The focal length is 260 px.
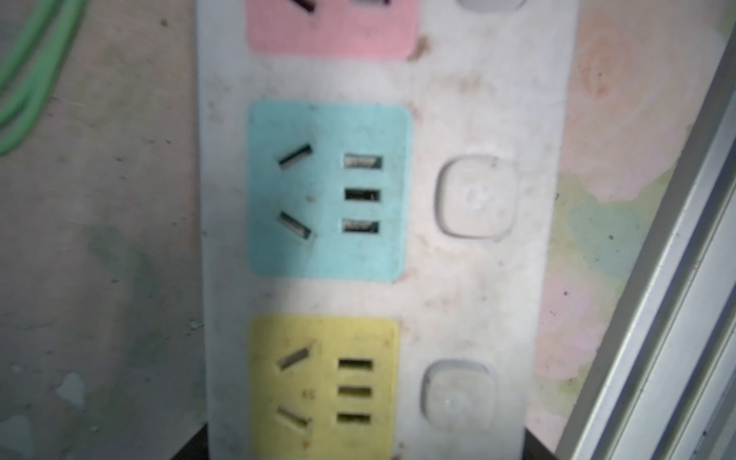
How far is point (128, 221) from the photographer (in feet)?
0.35

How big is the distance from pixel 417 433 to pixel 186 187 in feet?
0.38

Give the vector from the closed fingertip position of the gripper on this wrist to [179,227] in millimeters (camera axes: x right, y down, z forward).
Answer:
(-74, -60, 14)

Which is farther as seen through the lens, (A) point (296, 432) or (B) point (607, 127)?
(B) point (607, 127)

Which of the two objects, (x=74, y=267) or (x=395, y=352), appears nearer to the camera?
(x=395, y=352)

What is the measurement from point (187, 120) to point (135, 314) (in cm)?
8.0

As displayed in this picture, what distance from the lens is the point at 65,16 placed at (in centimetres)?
9.6

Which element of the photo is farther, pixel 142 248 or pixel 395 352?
pixel 142 248

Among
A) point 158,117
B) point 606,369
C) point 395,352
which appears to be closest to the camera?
point 395,352

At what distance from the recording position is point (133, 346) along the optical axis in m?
0.11

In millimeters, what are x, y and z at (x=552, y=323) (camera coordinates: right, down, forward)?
(90, 31, 119)

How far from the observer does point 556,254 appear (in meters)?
0.12

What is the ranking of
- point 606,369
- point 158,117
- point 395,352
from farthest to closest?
point 606,369, point 158,117, point 395,352

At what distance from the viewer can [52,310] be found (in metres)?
0.11

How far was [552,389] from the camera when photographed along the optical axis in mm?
123

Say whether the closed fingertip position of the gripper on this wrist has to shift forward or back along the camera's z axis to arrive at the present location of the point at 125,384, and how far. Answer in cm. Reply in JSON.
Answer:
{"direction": "forward", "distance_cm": 2.2}

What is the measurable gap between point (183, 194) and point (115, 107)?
39mm

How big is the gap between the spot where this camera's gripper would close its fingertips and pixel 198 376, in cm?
7.5

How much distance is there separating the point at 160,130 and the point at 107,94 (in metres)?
0.02

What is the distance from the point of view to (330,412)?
0.196 feet

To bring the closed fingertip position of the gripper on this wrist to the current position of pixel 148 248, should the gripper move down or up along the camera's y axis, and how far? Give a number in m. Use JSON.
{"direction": "up", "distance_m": 0.052}

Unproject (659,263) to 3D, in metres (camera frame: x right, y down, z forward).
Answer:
(0.136, 0.005, 0.116)

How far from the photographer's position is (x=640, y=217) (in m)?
0.11

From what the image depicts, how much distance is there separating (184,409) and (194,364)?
2.1 cm

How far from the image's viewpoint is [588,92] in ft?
0.35

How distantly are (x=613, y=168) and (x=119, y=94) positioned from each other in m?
0.20

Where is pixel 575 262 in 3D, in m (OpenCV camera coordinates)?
(0.098, 0.005, 0.116)
